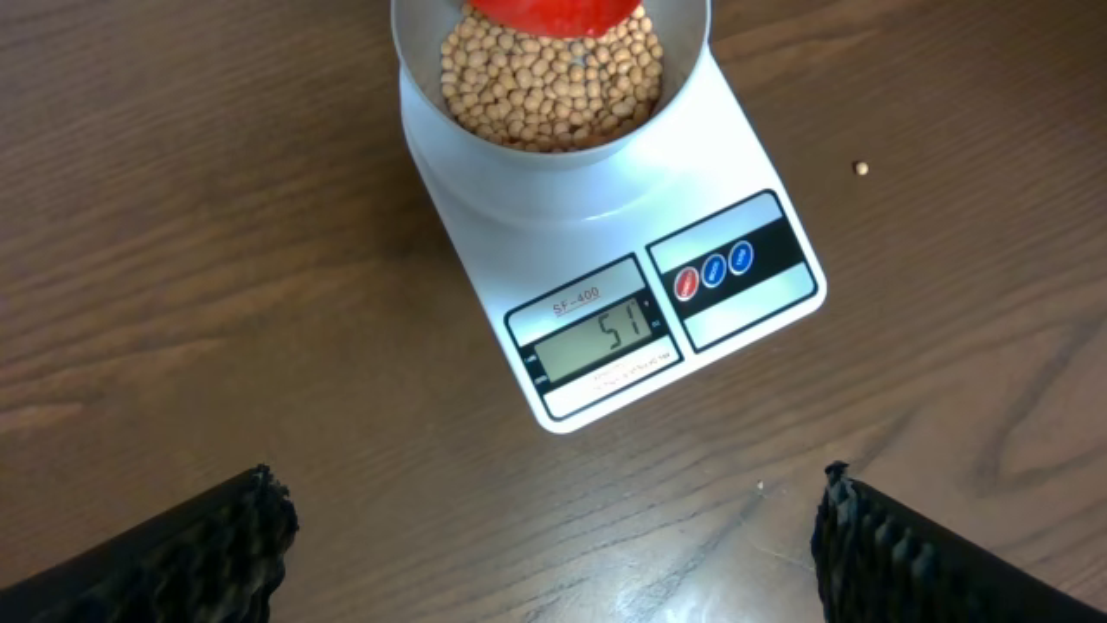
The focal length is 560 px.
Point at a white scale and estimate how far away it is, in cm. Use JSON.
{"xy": [595, 225], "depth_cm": 25.9}
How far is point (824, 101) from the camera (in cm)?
29.3
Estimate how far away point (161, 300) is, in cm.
27.8
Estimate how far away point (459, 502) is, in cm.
26.6
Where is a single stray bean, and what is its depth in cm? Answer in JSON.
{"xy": [860, 168], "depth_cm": 28.8}
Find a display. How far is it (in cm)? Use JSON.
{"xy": [595, 338], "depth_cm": 25.9}
